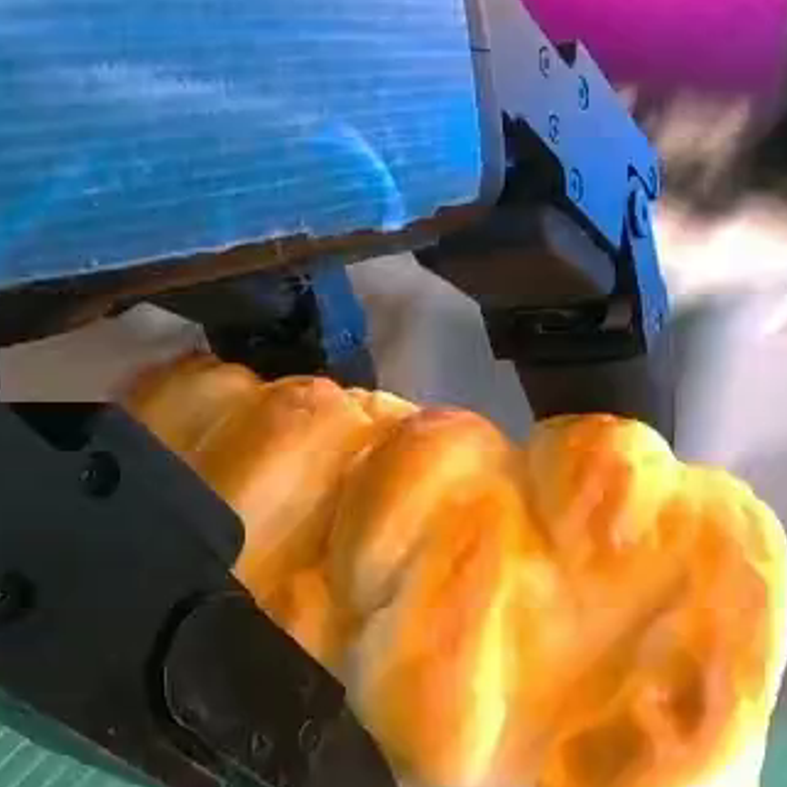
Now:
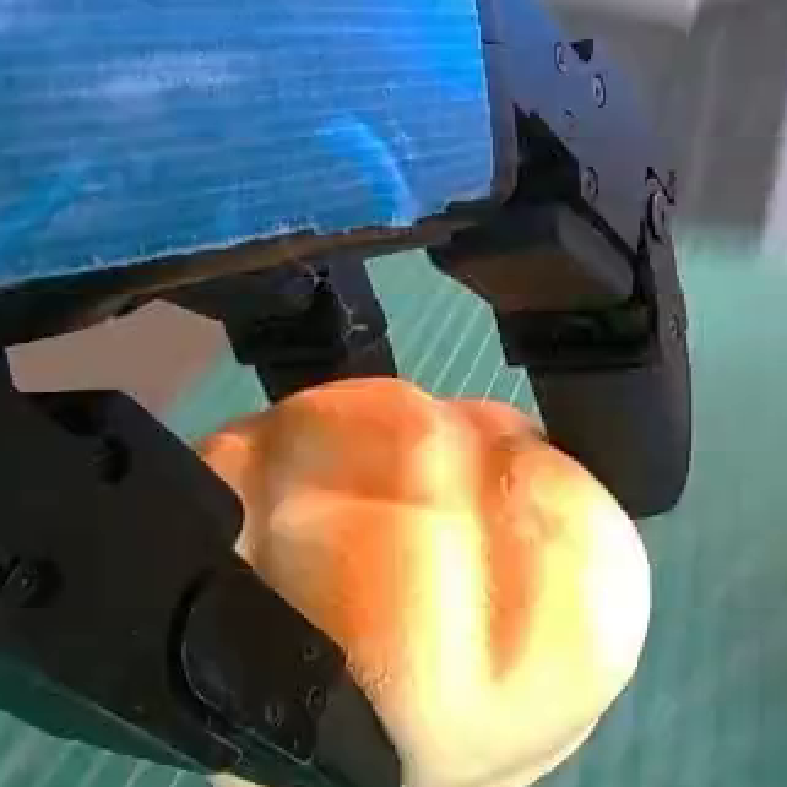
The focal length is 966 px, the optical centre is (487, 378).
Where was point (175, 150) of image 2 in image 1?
on the gripper
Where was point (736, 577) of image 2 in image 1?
out of view
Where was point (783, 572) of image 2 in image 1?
out of view
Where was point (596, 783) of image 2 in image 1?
out of view
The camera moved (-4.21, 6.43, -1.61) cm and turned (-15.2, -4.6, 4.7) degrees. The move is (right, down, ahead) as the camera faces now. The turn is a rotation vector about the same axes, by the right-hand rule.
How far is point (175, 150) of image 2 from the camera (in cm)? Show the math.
In image 1: it moves with the camera, so can't triangulate
Depth ≈ 6.1 cm
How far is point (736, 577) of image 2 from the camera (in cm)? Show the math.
In image 1: out of view, so can't triangulate
Depth ≈ 27.7 cm
